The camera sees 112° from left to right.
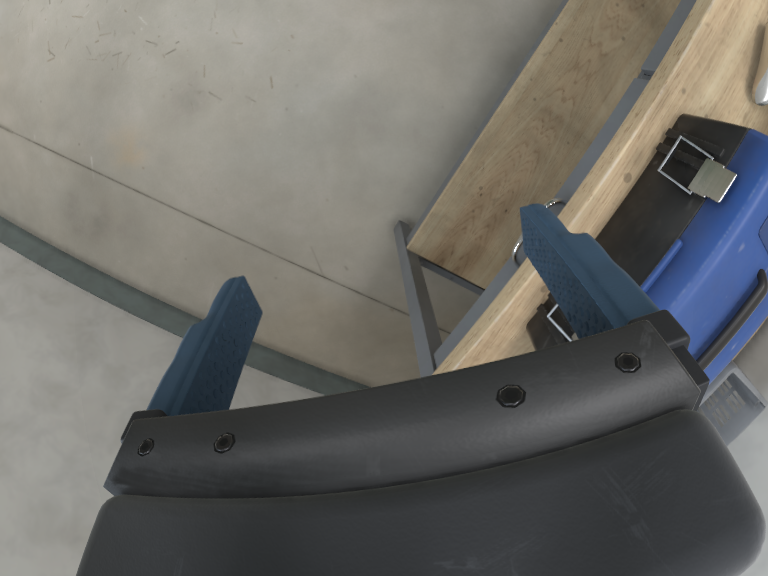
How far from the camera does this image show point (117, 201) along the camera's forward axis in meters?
1.28

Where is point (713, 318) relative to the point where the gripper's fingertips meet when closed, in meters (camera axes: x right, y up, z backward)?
(0.364, -0.044, -0.175)

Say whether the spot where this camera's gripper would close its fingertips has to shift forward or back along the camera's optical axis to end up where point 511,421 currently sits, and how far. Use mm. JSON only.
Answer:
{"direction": "back", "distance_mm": 99}

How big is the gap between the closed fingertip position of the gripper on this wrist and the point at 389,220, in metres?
1.27

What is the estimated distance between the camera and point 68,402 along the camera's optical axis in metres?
0.94

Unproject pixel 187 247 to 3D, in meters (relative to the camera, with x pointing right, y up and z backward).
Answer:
(-0.768, 0.158, -1.407)

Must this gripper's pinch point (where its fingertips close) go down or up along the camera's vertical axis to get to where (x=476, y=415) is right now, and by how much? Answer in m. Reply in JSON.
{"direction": "down", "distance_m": 0.029}

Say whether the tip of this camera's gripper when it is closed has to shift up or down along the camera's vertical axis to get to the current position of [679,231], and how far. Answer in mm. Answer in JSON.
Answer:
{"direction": "up", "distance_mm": 50}

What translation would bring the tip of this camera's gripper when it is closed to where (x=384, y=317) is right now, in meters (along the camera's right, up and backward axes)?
(0.003, -0.132, -1.476)

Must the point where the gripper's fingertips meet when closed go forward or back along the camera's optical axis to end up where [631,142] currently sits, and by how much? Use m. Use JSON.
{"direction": "forward", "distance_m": 0.250}

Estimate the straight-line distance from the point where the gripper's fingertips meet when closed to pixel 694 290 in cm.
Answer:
34.6

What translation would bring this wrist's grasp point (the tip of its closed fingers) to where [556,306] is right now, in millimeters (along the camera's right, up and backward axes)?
(210, -33, -296)

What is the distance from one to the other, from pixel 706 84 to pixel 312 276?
1.37m

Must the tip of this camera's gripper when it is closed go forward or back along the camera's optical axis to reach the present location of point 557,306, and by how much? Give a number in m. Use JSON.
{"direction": "forward", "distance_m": 0.295}

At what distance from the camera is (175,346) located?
139.7 cm

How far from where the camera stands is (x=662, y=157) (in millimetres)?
392

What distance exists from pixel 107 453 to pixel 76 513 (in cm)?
22.8

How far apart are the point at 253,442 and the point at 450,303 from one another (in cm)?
157.5
